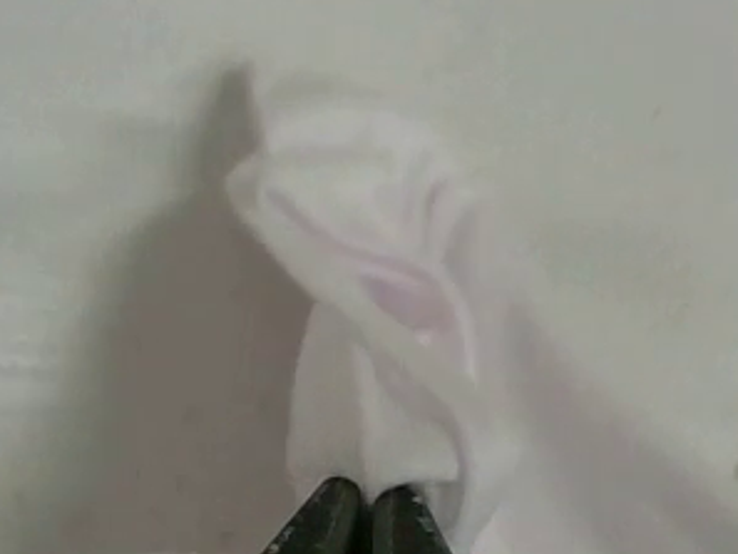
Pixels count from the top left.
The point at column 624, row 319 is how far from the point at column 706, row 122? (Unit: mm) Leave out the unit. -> 110
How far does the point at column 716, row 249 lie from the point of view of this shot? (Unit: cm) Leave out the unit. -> 41.2
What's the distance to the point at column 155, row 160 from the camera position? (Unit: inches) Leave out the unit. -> 10.8
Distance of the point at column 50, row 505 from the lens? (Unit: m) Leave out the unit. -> 0.239
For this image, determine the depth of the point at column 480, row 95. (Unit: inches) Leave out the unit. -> 13.8
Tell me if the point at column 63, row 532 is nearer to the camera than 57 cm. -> yes
